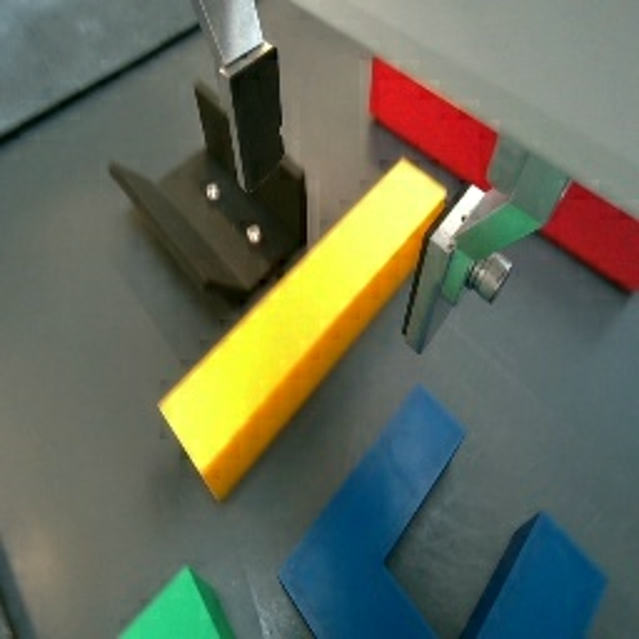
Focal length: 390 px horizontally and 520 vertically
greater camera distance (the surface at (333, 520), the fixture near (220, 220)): the fixture near (220, 220)
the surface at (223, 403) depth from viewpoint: 7.7 inches
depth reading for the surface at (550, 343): 9.7 inches
